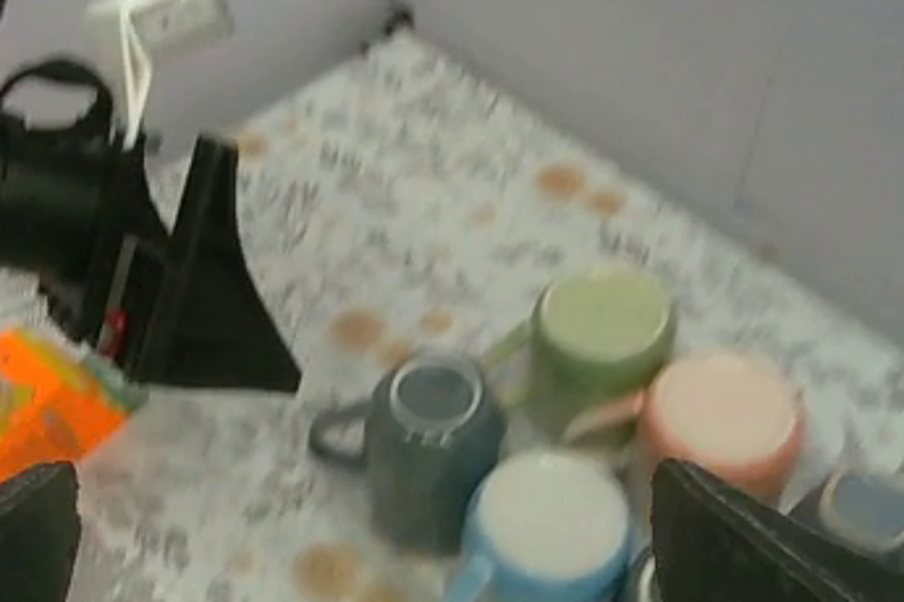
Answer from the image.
<question>Printed on a clear overhead transparency and flipped over, which side of the grey mug at (431,422) would the green mug at (598,331) show up on, right or left?</question>
<answer>left</answer>
<question>If x runs from the photo's left edge rightward, is the grey mug at (431,422)'s x minus the green mug at (598,331)'s x positive?</question>
<answer>no</answer>
